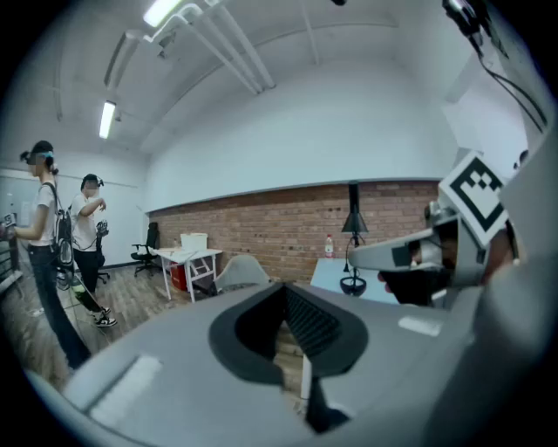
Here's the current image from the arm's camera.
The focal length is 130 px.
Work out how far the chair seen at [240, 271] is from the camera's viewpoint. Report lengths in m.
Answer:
1.189
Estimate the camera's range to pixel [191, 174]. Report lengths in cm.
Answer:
171.7
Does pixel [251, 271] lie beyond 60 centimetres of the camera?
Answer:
Yes.
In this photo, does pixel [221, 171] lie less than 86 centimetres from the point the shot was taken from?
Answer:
No.
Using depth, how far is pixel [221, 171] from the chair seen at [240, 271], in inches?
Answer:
45.9
